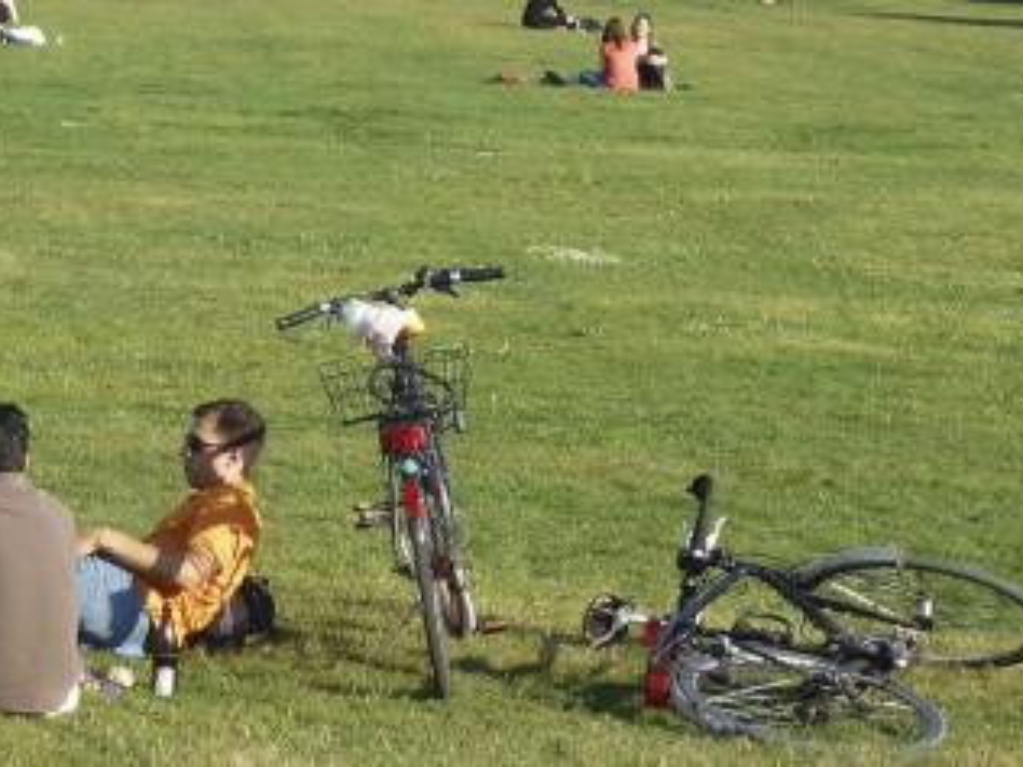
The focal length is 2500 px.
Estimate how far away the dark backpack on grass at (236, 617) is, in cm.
1052.7
